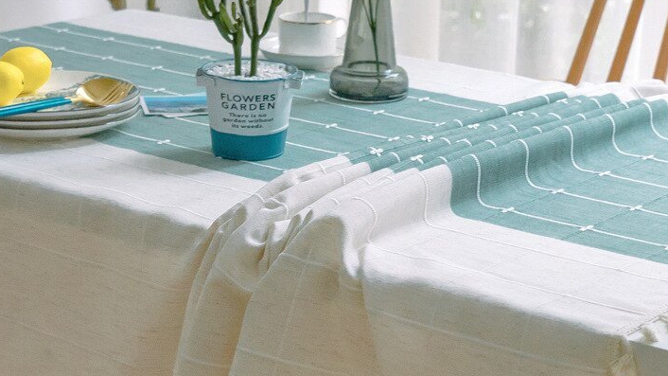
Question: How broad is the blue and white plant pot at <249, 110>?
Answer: 0.1 m.

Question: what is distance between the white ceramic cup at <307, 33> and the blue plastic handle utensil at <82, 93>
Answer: 0.4 m.

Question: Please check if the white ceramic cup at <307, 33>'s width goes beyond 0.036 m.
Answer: Yep.

